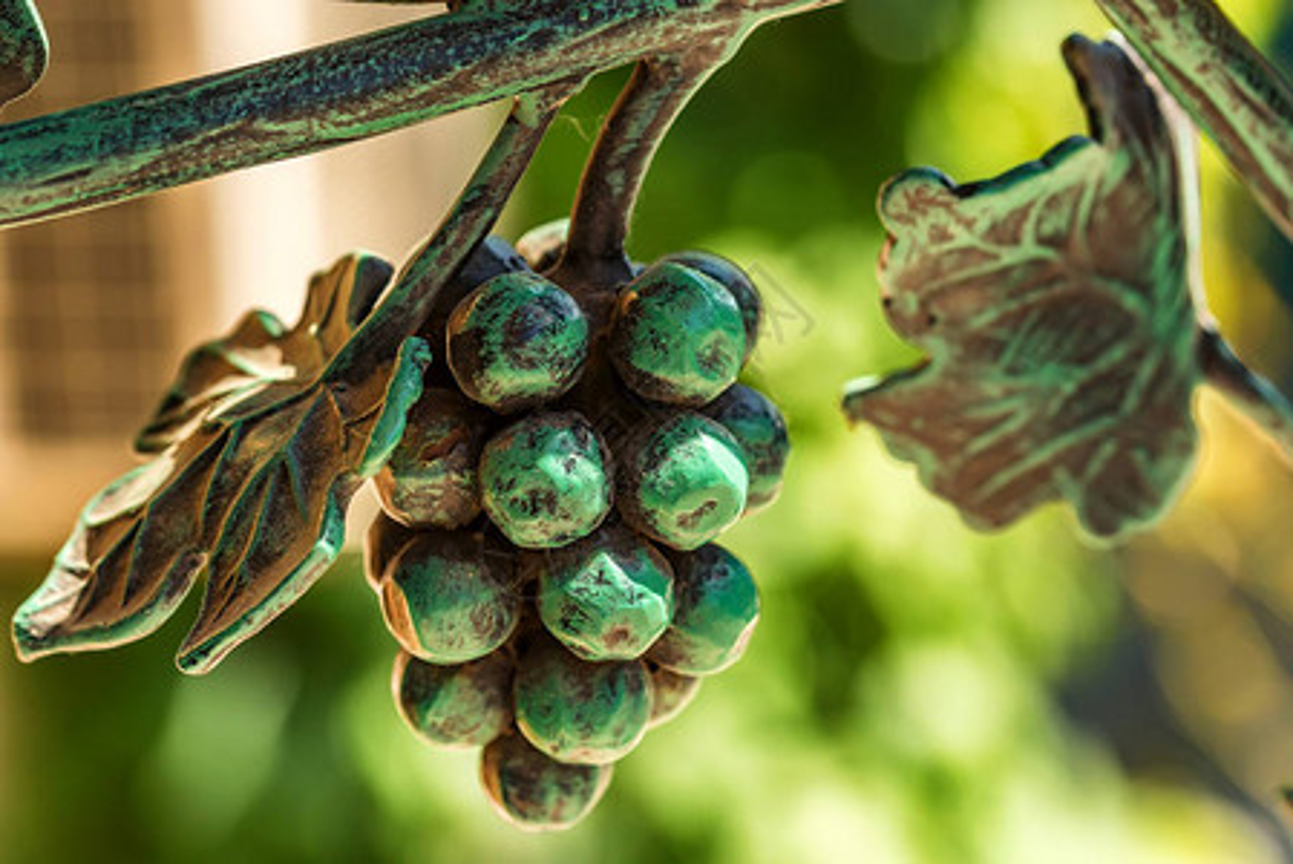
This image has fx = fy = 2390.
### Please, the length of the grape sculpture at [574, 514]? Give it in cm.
approx. 10.8cm

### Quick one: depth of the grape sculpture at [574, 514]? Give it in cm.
approx. 44.0cm

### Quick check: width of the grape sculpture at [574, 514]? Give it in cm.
approx. 7.2cm

